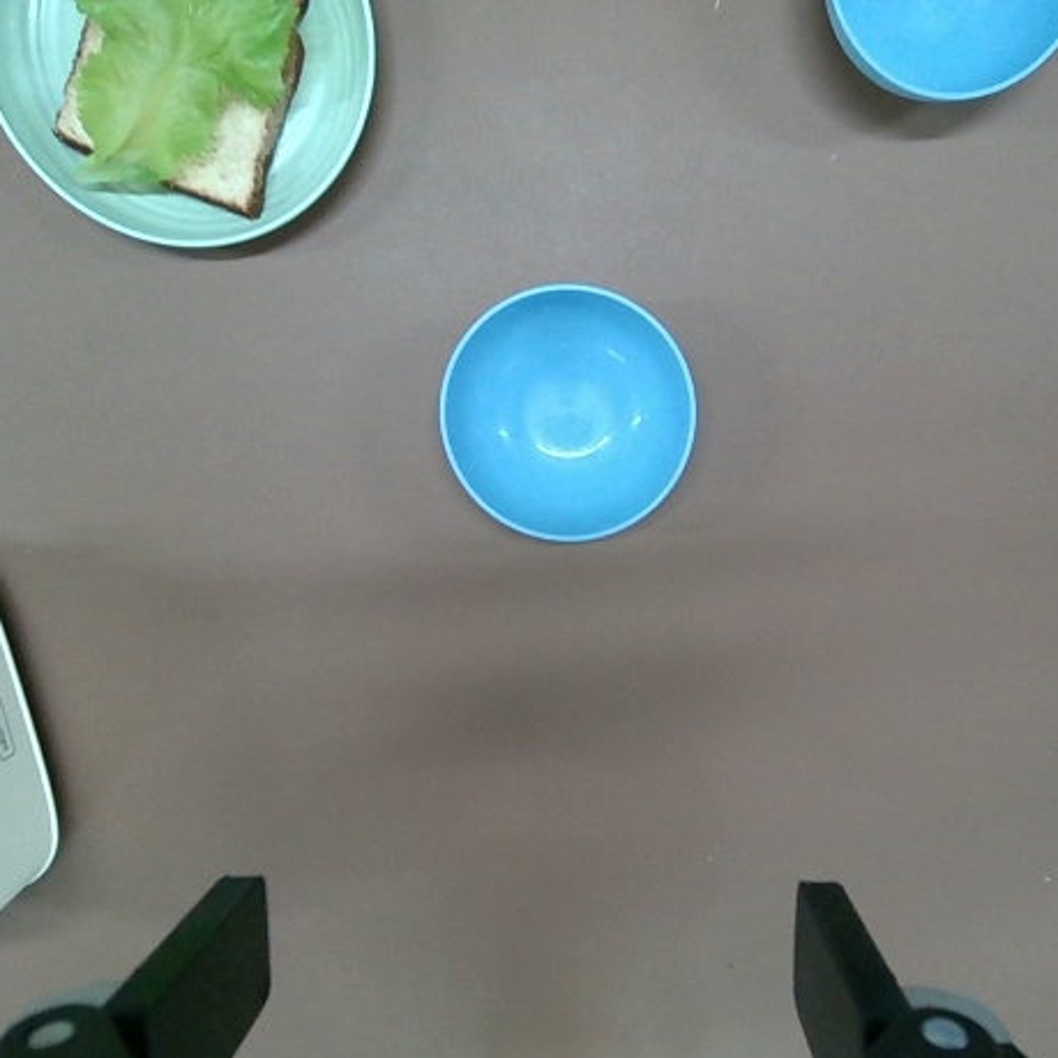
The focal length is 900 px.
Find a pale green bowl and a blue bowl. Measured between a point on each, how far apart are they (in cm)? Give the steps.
Pale green bowl: pixel (24, 40), depth ≈ 45.4 cm
Blue bowl: pixel (568, 386), depth ≈ 50.1 cm
Difference in the image plane ≈ 32.5 cm
Depth difference = 50.1 - 45.4 = 4.7 cm
Total distance = √(difference in the image plane² + depth difference²) = √(32.5² + 4.7²) = 32.8 cm
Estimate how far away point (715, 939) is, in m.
0.606
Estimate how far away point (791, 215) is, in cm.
50.2
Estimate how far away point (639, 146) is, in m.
0.491
